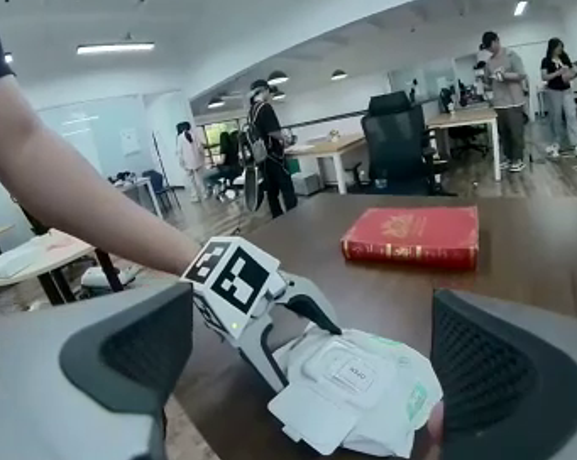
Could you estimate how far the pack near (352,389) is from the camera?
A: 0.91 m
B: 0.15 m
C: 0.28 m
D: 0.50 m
C
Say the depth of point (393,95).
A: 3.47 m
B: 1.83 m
B
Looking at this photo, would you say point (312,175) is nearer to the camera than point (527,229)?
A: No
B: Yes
A
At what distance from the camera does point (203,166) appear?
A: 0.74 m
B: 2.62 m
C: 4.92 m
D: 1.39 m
C
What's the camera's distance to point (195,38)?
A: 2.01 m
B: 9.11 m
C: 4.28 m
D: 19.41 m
C
